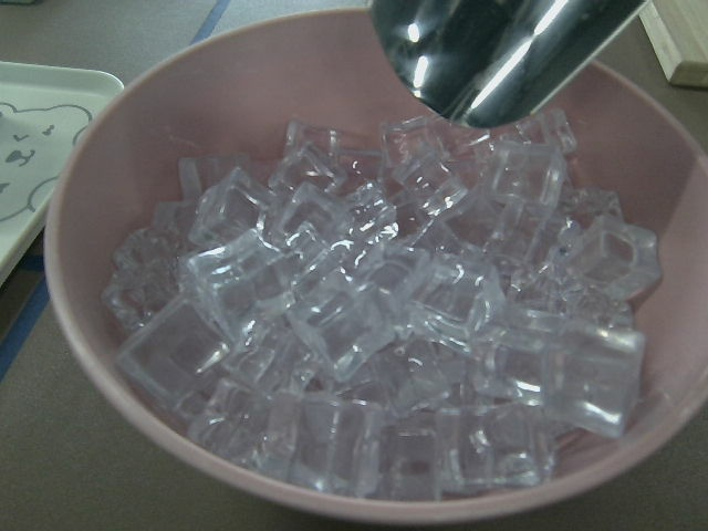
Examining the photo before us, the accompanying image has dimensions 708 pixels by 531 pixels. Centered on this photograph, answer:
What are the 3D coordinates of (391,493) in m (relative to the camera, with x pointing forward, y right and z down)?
(0.128, 0.009, 0.056)

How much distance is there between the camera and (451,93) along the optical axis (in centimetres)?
15.1

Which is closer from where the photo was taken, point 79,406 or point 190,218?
point 190,218

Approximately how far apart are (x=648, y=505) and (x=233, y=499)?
0.503 ft

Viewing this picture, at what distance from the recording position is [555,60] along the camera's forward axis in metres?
0.136

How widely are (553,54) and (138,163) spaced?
141 millimetres

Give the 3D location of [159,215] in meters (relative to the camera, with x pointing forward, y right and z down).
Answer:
(0.188, -0.071, -0.020)

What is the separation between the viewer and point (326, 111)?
0.238 meters

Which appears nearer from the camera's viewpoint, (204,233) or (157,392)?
(157,392)

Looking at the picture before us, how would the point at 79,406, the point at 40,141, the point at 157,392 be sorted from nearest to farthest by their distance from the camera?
the point at 157,392, the point at 79,406, the point at 40,141

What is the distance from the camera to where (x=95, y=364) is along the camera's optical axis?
11.7 cm

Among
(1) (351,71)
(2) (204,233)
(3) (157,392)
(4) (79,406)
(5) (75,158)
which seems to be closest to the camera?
(3) (157,392)

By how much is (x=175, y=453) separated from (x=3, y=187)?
0.835 feet

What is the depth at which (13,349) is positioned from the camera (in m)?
0.225

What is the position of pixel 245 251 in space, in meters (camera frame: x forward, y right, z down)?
(0.163, -0.035, -0.005)

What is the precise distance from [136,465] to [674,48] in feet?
1.373

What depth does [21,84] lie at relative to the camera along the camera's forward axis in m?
0.343

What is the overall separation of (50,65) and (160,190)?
0.245 metres

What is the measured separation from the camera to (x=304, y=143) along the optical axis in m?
0.236

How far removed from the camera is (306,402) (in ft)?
0.446

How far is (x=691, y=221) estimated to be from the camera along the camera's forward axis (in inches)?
6.34

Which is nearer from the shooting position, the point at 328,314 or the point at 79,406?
the point at 328,314

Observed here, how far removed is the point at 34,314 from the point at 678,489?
28.0cm
